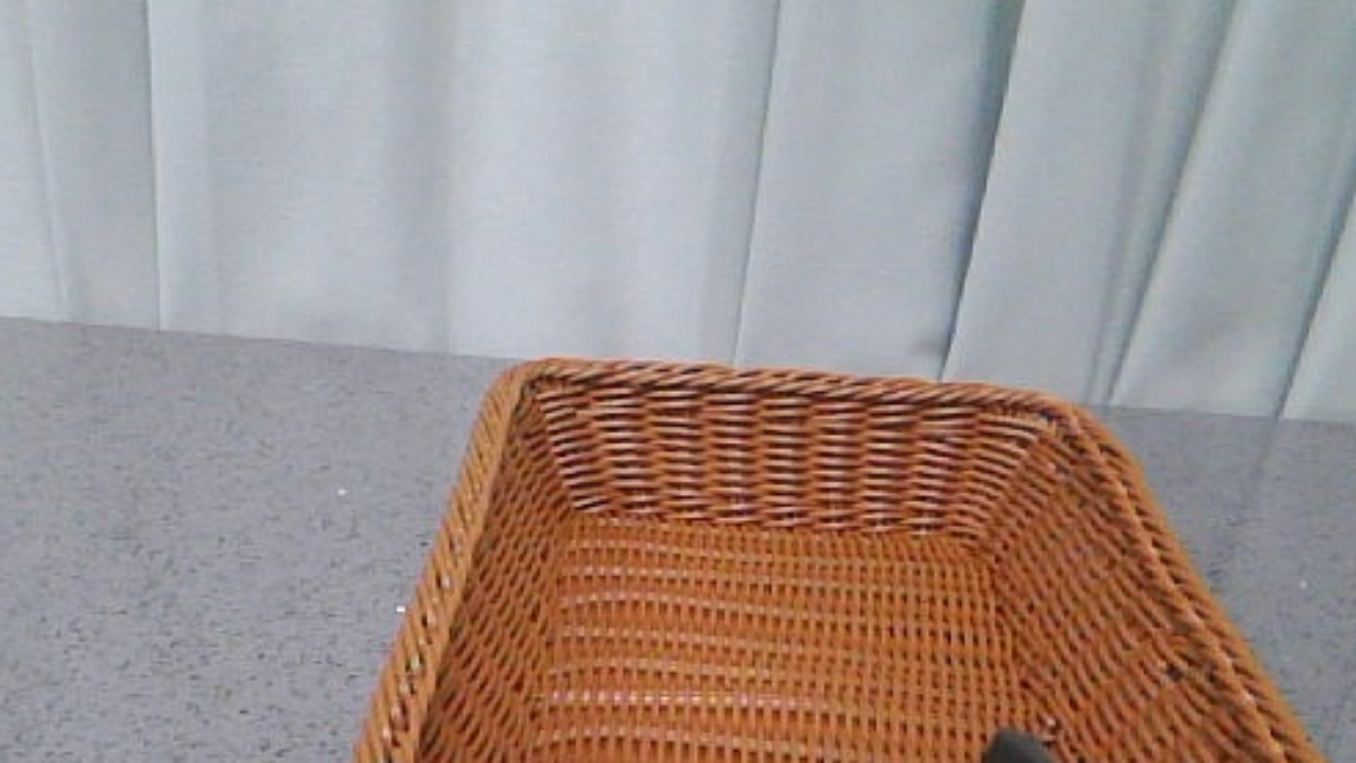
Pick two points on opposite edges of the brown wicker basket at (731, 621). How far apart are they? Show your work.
True size ≈ 24.3 cm
Edges: (375, 698), (1316, 752)
Size in the image = √((1316 - 375)² + (752 - 698)²) = 943 px
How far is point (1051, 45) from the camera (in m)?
0.649
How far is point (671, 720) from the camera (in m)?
0.445
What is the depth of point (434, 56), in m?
0.679
